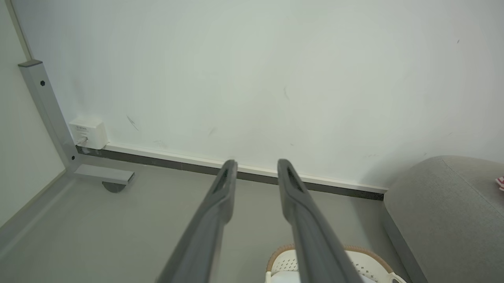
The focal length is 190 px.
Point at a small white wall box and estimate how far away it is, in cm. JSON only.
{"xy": [87, 132], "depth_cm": 62.1}
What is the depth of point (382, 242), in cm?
64.8
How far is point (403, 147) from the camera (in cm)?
66.9
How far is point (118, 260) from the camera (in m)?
0.47
